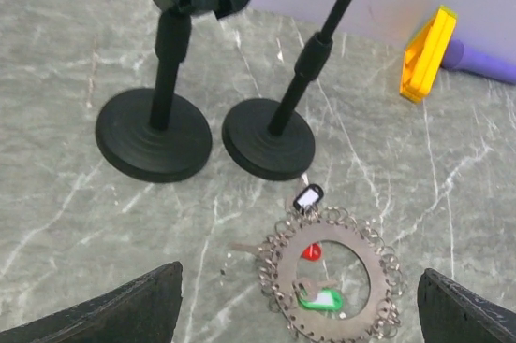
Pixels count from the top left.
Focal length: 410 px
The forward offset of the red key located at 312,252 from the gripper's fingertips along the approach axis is 16.7 cm.
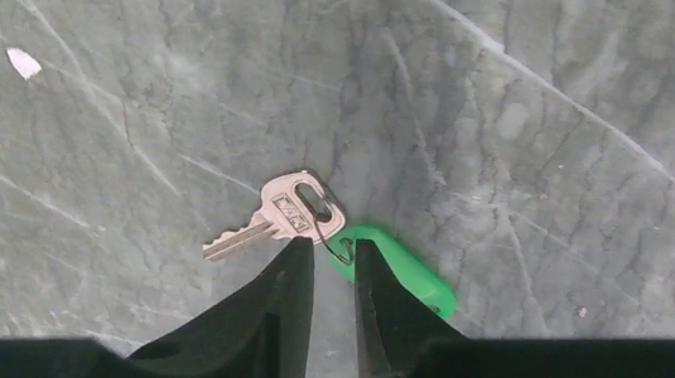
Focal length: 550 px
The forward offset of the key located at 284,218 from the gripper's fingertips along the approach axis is 1.8 cm.
